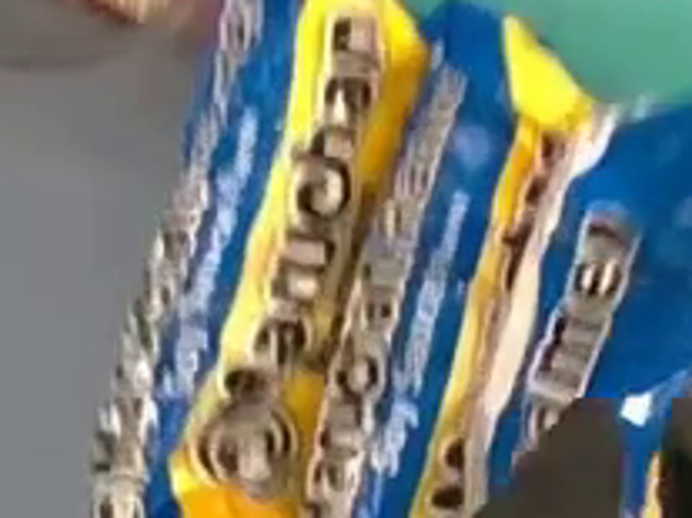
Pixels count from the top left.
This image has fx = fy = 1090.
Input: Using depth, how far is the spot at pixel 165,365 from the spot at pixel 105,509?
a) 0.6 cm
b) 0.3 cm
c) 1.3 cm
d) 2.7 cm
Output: d
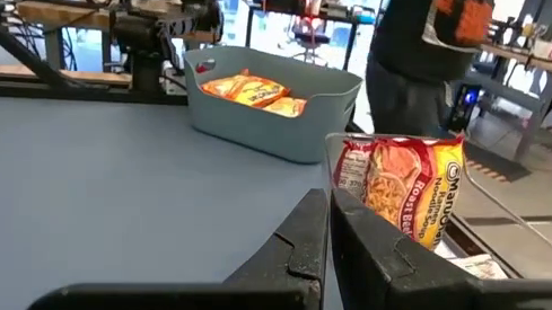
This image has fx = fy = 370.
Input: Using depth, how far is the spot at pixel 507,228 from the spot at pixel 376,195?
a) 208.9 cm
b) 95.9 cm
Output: a
